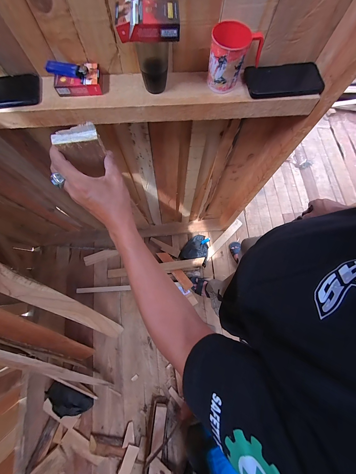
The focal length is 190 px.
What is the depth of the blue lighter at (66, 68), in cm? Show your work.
Edges: (45, 66), (88, 73)
Actual size across the view ≈ 8.6 cm
Size in pixels = √((88 - 45)² + (73 - 66)²) = 44 px
Distance = focal length · actual size / size in pixels = 190 · 8.6 / 44 = 37.1 cm
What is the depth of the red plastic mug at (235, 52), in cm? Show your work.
Edges: (227, 20), (226, 92)
Actual size across the view ≈ 14.3 cm
Size in pixels = √((227 - 226)² + (92 - 20)²) = 72 px
Distance = focal length · actual size / size in pixels = 190 · 14.3 / 72 = 37.7 cm
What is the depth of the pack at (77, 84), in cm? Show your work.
Edges: (53, 80), (102, 80)
Actual size across the view ≈ 10.0 cm
Size in pixels = 102 - 53 = 49 px
Distance = focal length · actual size / size in pixels = 190 · 10.0 / 49 = 38.8 cm
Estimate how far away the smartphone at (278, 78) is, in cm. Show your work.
Edges: (244, 83), (322, 78)
Actual size across the view ≈ 16.6 cm
Size in pixels = √((322 - 244)² + (83 - 78)²) = 78 px
Distance = focal length · actual size / size in pixels = 190 · 16.6 / 78 = 40.4 cm
